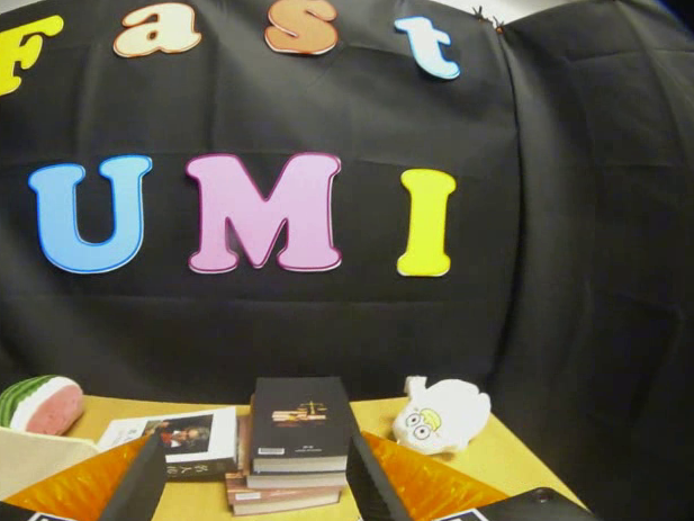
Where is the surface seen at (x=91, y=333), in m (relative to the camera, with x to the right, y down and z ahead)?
(-0.671, 0.218, 0.793)

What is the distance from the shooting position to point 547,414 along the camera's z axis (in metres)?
0.876

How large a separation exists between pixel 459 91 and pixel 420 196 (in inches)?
15.52

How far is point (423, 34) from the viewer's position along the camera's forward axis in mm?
887

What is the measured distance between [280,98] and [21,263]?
86.3 centimetres

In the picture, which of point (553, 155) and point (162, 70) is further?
point (553, 155)

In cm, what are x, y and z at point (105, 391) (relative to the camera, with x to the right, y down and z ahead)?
(-65.7, 41.6, 80.2)

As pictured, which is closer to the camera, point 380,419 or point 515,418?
point 380,419

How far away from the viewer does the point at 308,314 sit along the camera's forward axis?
36.40 inches

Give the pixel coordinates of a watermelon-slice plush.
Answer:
(39,405)

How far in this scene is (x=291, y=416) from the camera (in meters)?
0.547

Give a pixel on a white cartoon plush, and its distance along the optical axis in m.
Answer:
[439,415], 0.609 m

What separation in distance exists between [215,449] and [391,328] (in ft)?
1.993

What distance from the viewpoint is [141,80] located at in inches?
29.08

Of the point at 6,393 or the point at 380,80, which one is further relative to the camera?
the point at 380,80

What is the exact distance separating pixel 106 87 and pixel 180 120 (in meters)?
0.256

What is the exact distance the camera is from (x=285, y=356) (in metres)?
0.924

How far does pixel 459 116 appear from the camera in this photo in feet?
3.094

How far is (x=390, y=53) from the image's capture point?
0.876m
